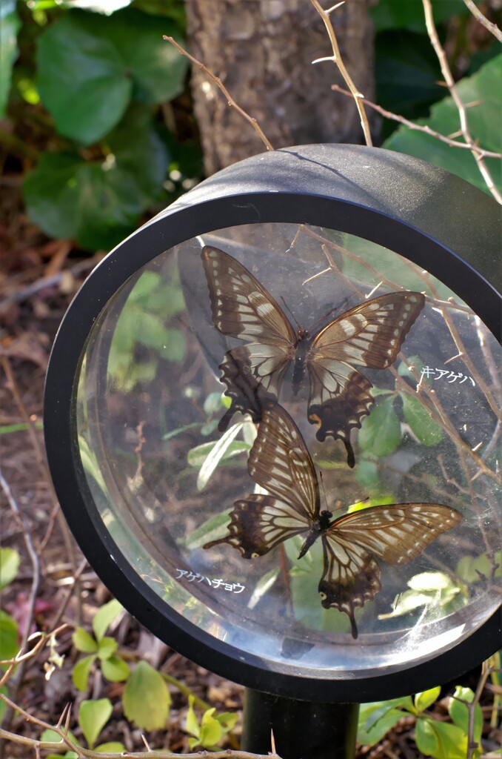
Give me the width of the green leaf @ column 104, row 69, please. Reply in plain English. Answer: The estimated width of the green leaf @ column 104, row 69 is 11.1 centimeters.
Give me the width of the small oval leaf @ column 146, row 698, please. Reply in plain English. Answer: The estimated width of the small oval leaf @ column 146, row 698 is 2.3 centimeters.
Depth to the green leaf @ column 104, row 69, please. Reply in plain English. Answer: From the lens, the green leaf @ column 104, row 69 is about 90.2 centimeters away.
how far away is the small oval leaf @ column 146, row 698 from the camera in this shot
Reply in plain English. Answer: From the look of it, the small oval leaf @ column 146, row 698 is 55.2 centimeters from the camera.
